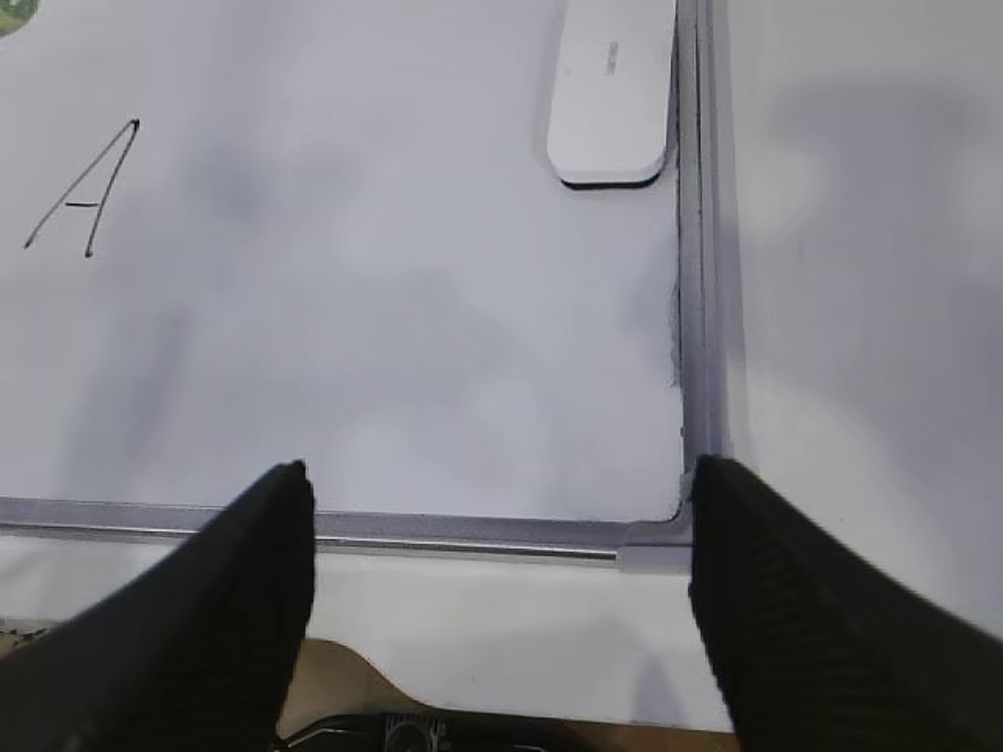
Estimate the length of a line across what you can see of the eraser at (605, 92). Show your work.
True size ≈ 6.2 cm
Edge pixels: (552, 89), (669, 97)
Size in the image = √((669 - 552)² + (97 - 89)²) = 117 px
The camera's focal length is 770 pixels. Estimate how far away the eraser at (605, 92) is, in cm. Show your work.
Distance = focal length × true size / size in the image = 770 × 6.2 / 117 = 40.8 cm
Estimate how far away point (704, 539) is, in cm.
11.3
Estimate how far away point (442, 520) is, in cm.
35.8
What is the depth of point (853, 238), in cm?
38.3
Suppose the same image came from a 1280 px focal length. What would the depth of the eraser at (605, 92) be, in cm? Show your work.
Distance = focal length × true size / size in the image = 1280 × 6.2 / 117 = 67.8 cm
